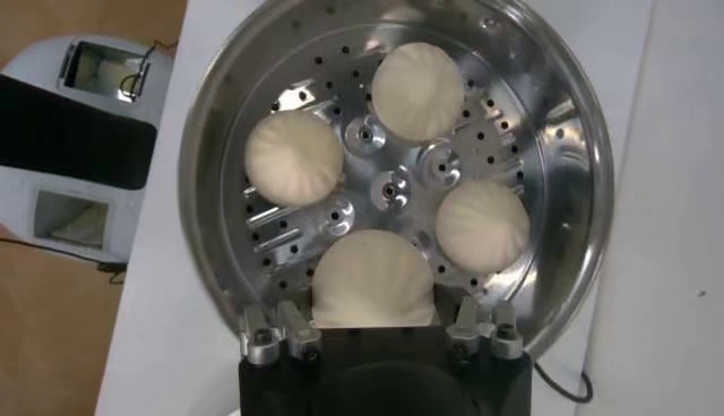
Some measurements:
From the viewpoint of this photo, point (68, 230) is 98 cm away.
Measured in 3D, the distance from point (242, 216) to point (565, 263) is 26 cm.
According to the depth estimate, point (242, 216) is 31 cm from the camera.
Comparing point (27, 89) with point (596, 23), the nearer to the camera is point (596, 23).
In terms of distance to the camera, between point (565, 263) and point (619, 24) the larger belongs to point (619, 24).
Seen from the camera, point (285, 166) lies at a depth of 27 cm.
